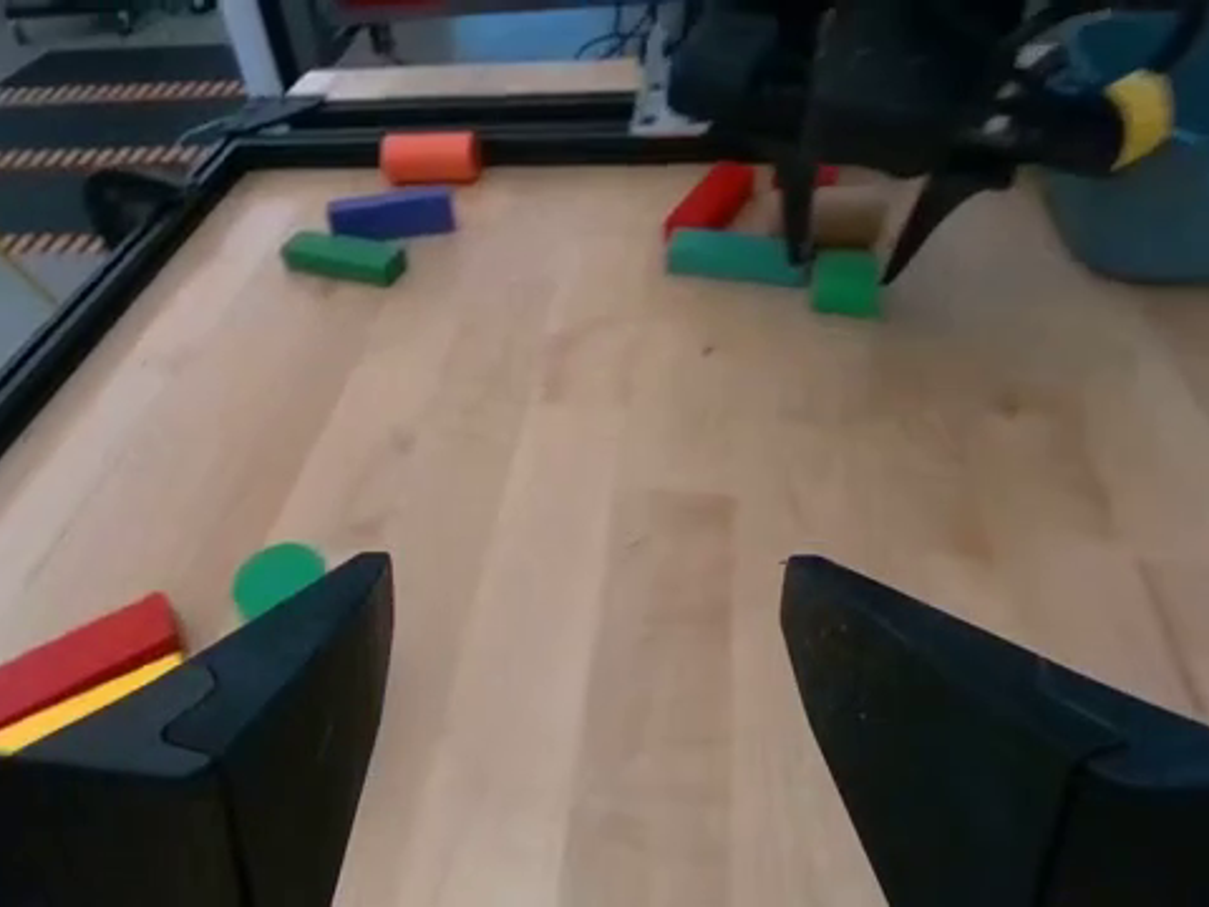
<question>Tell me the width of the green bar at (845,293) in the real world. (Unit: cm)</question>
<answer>Somewhere near 3.1cm.</answer>
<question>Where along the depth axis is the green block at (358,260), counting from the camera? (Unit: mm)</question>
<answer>Its depth is about 461mm.</answer>
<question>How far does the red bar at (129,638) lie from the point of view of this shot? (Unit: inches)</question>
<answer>It's about 11.6in away.</answer>
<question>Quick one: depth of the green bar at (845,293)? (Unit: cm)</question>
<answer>The green bar at (845,293) sits about 39.8cm away.</answer>
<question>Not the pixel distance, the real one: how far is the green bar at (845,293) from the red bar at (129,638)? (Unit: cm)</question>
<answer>Straight line: 35.1cm.</answer>
